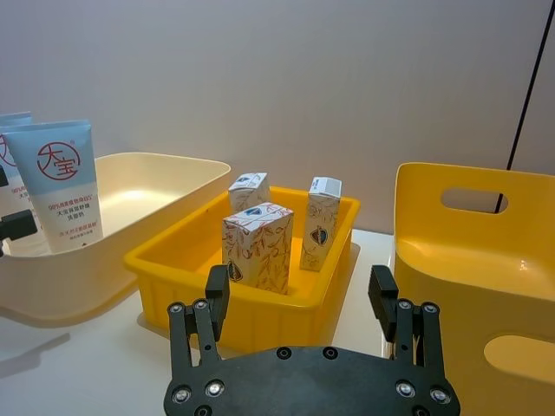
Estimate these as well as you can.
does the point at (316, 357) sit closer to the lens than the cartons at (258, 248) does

yes

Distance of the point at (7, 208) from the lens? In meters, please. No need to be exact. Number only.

0.38

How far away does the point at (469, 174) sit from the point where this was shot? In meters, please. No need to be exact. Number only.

0.44

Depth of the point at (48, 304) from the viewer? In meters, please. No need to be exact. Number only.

0.31

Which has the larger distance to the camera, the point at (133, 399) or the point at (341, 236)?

point at (341, 236)

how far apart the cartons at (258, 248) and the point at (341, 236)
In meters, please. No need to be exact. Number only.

0.10

